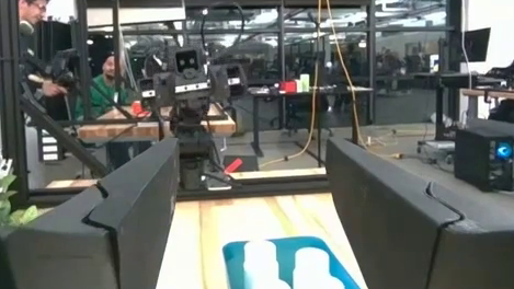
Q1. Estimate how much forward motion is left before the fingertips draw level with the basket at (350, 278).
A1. 17.5 cm.

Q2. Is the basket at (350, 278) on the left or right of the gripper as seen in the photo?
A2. Right.

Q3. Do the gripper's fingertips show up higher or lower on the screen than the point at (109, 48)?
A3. Lower.

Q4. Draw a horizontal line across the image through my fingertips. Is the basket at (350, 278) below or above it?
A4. Below.

